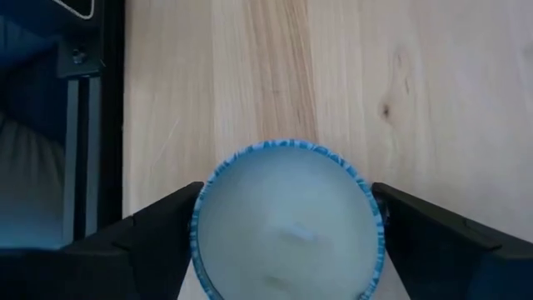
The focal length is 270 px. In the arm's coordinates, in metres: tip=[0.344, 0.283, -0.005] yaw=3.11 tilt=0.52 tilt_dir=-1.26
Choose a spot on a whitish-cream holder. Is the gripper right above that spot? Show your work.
Whitish-cream holder: pixel (287, 224)
Going straight down, the gripper lands at: (291, 194)
Offset right in the picture ≈ 0.000 m
Offset up in the picture ≈ -0.010 m
Picture right, in the arm's axes = (cos(yaw), sin(yaw)) = (cos(3.11), sin(3.11)) = (-1.000, 0.032)
Picture up, in the arm's axes = (-sin(yaw), cos(yaw)) = (-0.032, -1.000)
Move = offset right · picture right + offset up · picture up = 0.000 · (-1.000, 0.032) + (-0.010) · (-0.032, -1.000) = (0.000, 0.010) m
Goal = tip + move = (0.344, 0.283) + (0.000, 0.010) = (0.344, 0.293) m
Length of the move = √(0.000² + 0.010²) = 0.010 m
Lined up (within 0.02 m)? 0.010 < 0.02, so yes
